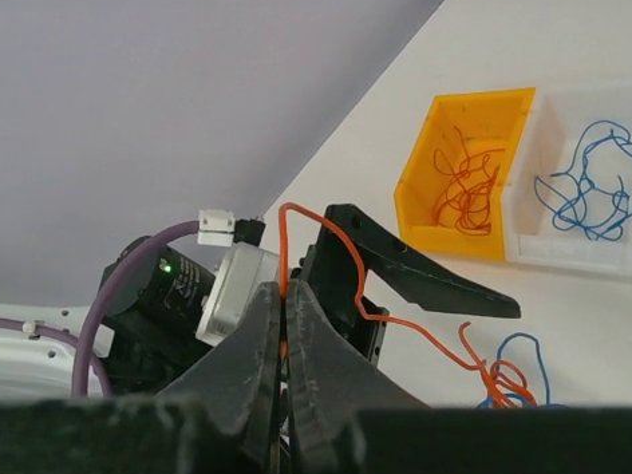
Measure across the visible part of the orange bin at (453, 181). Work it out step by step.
Actual size ≈ 18.3 cm
Edge pixels: (445, 252), (473, 94)
Size in pixels = √((473 − 445)² + (252 − 94)²) = 160 px
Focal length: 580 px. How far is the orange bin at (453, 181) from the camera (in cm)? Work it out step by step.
Distance from the camera = focal length × actual size / size in pixels = 580 × 18.3 / 160 = 66.3 cm
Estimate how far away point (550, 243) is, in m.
0.530
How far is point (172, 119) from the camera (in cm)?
81.4
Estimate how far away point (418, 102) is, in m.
0.812
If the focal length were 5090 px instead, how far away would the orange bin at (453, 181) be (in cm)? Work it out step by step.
Distance from the camera = focal length × actual size / size in pixels = 5090 × 18.3 / 160 = 582.2 cm
